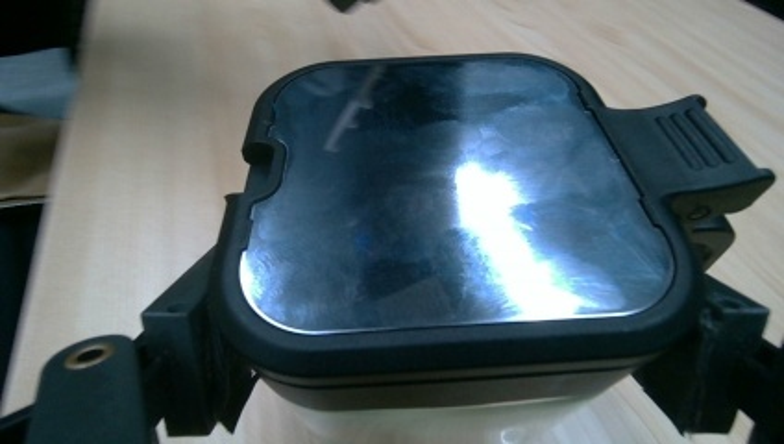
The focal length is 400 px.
How wide do my fingers need to spread to hold the glossy lid?

Looks like 6.5cm.

What's the depth to the glossy lid?

About 6.6cm.

